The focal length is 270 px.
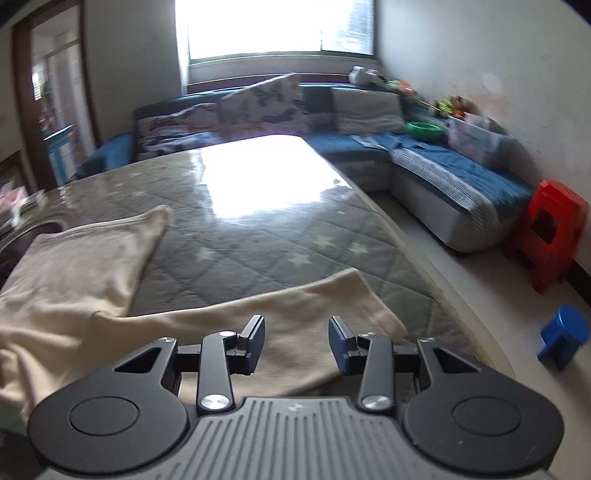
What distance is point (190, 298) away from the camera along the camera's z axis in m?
0.234

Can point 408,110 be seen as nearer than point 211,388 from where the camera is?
No

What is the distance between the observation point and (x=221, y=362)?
77mm

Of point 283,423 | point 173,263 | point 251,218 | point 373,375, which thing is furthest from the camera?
point 251,218

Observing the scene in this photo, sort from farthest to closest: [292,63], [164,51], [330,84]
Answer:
1. [292,63]
2. [330,84]
3. [164,51]

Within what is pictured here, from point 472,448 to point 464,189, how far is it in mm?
1446

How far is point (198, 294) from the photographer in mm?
238

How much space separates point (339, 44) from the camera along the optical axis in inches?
92.73

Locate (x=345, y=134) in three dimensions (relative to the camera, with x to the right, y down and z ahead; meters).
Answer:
(0.362, -0.885, 1.863)

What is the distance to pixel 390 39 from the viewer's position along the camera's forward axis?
213.6 cm

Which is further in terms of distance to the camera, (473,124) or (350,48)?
(350,48)

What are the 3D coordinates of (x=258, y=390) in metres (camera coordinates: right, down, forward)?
(-0.024, 0.088, 0.162)

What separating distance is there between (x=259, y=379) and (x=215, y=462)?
5.62 inches

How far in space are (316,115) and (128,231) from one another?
2014 millimetres

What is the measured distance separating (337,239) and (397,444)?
26.7 cm

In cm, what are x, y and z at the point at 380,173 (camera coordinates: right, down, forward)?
(55.2, -53.4, 168.4)

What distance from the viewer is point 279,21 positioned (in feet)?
6.805

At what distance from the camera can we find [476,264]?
127.3cm

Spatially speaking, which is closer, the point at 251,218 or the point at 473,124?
the point at 251,218

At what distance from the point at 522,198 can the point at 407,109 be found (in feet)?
4.579

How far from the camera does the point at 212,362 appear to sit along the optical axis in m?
0.078

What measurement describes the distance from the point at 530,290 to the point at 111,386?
5.592ft

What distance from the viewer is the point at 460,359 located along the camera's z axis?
0.072 metres
